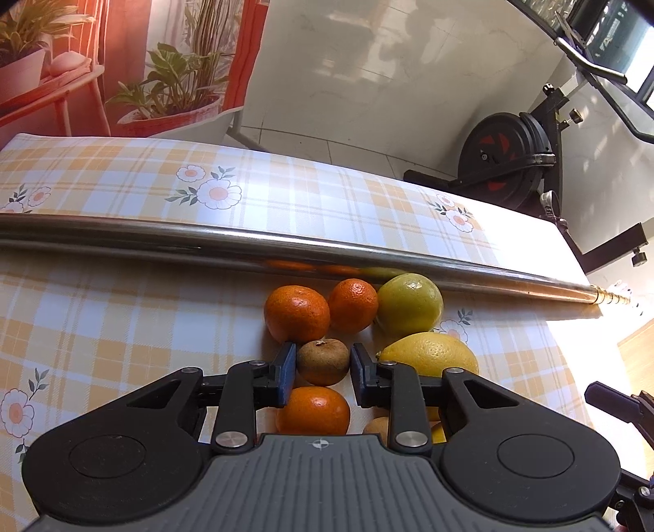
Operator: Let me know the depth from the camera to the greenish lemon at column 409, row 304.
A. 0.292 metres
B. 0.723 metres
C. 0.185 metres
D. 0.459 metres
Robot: C. 0.185 metres
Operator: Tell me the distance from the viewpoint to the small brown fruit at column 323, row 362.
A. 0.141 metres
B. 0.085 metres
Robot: A. 0.141 metres
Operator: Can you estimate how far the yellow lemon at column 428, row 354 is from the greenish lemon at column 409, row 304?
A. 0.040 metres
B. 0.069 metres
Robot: A. 0.040 metres
